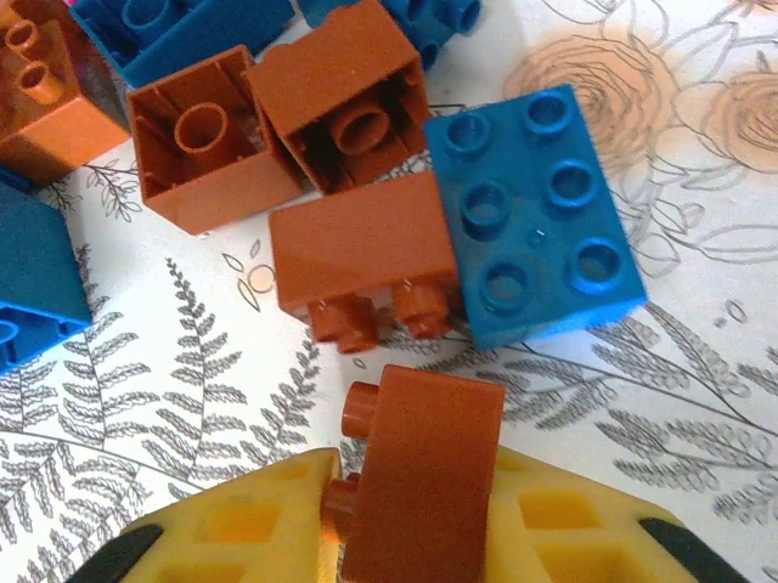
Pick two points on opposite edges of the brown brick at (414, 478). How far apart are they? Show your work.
Real span ~ 1.9 cm
Opposite edges: (362, 472), (491, 488)
Span in the image = sqrt((491 - 362)**2 + (488 - 472)**2) = 130 px
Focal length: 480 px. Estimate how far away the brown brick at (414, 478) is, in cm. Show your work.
Depth = focal length * real span / span in the image = 480 * 1.9 / 130 = 7.0 cm
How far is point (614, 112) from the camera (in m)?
0.114
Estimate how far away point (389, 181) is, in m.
0.085
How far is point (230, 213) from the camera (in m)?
0.116
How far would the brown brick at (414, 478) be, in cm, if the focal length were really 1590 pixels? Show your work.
Depth = focal length * real span / span in the image = 1590 * 1.9 / 130 = 23.2 cm
